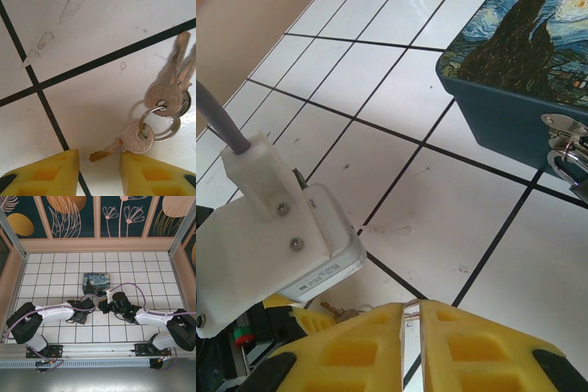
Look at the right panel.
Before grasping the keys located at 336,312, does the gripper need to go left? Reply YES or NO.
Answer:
YES.
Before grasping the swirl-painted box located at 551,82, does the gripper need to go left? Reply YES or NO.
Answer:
NO.
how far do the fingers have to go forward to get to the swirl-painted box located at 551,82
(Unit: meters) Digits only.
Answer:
0.088
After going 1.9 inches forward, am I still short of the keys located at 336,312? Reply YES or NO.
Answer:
YES.
